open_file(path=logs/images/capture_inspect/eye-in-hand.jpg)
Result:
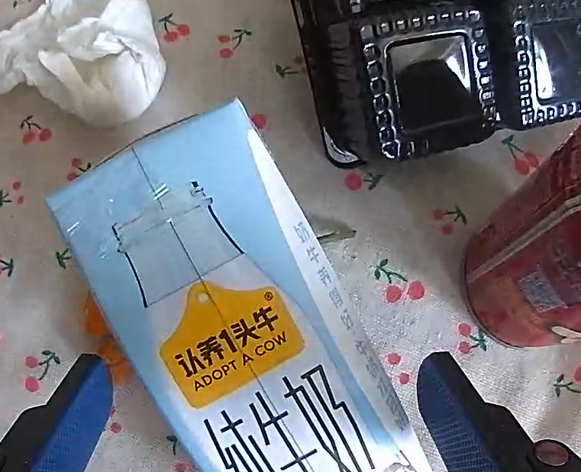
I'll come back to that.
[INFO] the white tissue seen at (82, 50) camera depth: 6.2 inches.
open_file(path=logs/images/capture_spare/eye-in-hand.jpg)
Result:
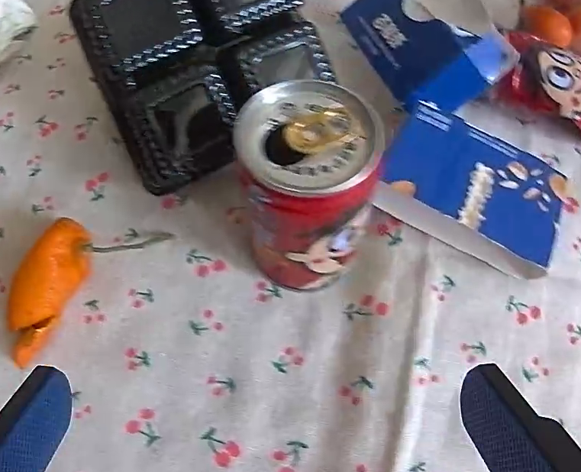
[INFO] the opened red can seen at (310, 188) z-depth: 5.8 inches.
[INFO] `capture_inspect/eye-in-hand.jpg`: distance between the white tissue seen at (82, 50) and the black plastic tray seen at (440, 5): 5.1 inches.
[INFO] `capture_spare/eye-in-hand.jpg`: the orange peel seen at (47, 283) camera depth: 7.7 inches.
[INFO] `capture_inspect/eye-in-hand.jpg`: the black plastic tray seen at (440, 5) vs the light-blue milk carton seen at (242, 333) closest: The light-blue milk carton.
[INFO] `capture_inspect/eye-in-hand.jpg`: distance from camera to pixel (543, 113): 5.7 inches.
